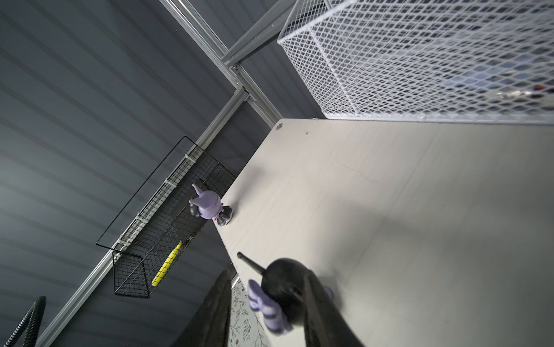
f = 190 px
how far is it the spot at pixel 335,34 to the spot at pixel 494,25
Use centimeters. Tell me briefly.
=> 8.5 centimetres or so.
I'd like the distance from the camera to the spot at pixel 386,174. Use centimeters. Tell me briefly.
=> The depth is 15.3 centimetres.
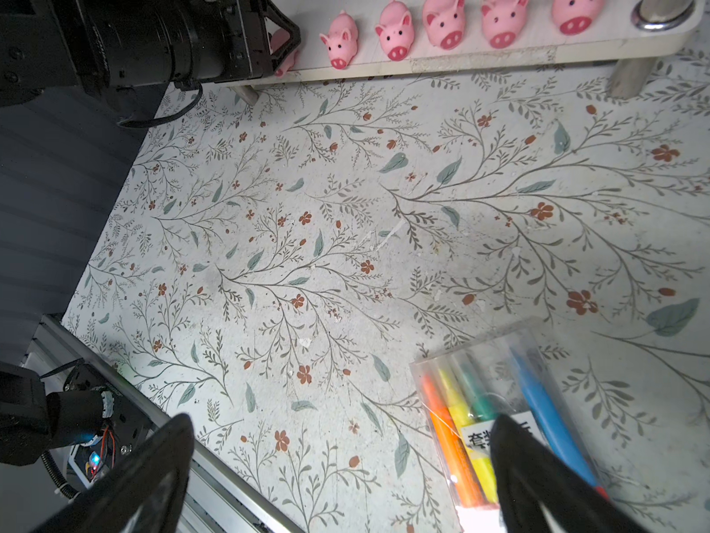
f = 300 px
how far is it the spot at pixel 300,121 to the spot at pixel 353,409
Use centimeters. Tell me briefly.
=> 34.9 centimetres or so.
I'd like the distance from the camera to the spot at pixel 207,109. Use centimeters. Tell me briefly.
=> The depth is 51.5 centimetres.
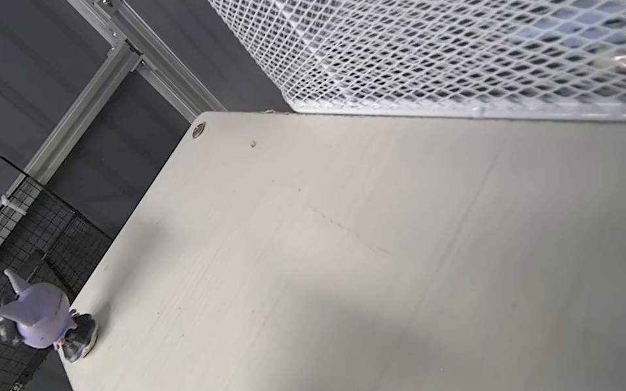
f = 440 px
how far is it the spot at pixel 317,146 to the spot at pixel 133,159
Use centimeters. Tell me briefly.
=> 49.3 centimetres or so.
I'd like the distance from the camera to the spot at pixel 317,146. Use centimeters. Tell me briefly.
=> The depth is 23.1 centimetres.
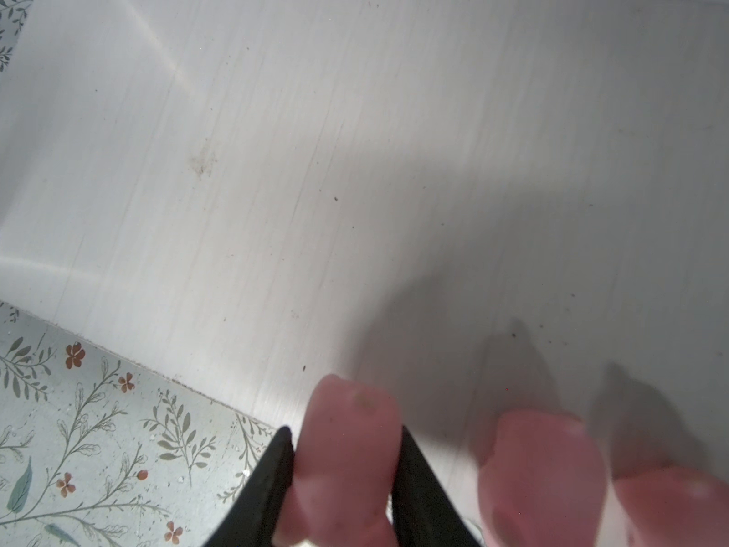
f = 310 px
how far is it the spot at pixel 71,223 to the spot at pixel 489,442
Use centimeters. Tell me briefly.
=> 20.4 centimetres or so.
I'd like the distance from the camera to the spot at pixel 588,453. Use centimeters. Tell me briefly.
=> The depth is 9.6 centimetres.
